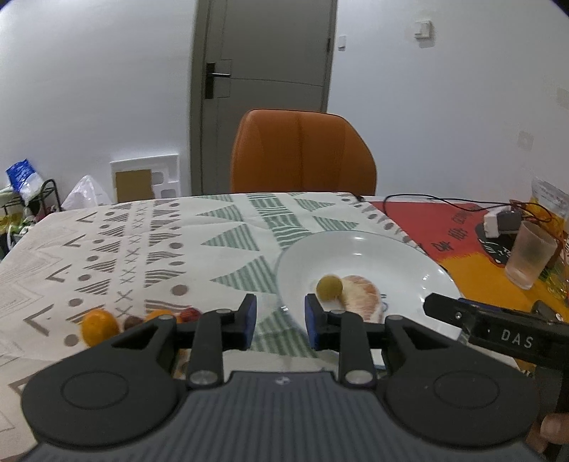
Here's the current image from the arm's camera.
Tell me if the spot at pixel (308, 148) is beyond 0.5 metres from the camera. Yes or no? Yes
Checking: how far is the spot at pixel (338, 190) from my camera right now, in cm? 85.3 centimetres
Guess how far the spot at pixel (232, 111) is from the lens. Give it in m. 1.503 metres
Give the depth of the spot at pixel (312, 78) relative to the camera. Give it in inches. 59.9 inches
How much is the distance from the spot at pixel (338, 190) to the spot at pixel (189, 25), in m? 1.366 metres
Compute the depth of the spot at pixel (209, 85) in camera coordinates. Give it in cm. 137.5 centimetres
